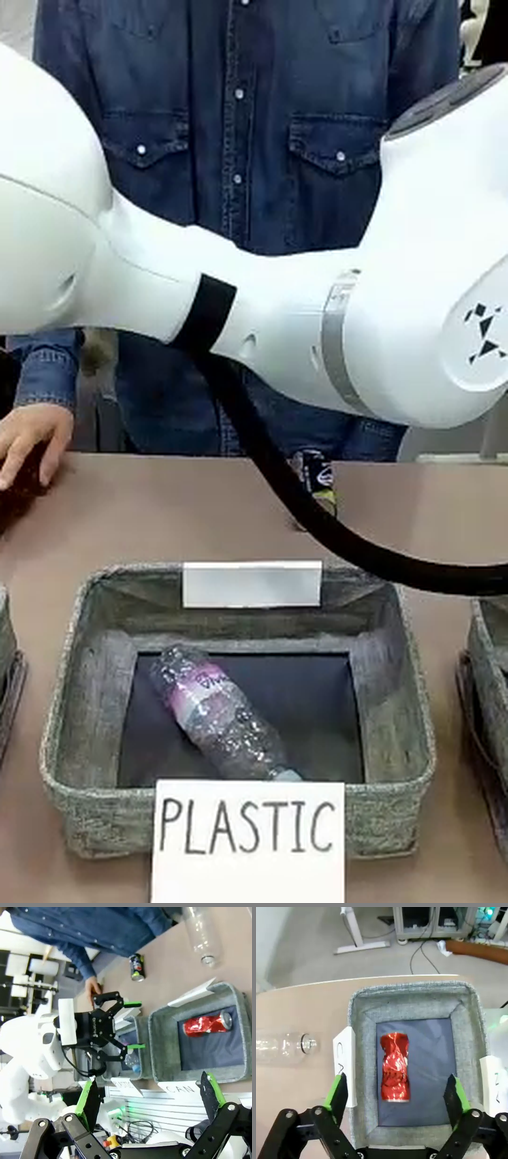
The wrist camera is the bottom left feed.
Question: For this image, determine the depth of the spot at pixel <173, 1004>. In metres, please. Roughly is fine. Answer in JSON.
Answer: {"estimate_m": 0.51}

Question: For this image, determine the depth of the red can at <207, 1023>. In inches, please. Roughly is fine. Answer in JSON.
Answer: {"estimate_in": 18}

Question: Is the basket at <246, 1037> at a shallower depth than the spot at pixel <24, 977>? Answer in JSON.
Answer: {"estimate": true}

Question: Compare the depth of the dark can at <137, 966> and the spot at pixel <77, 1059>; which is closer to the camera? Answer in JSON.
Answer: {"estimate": "dark can at <137, 966>"}

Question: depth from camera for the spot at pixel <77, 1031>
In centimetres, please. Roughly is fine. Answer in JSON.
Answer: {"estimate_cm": 37}

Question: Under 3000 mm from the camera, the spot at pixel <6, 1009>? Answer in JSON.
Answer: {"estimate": false}

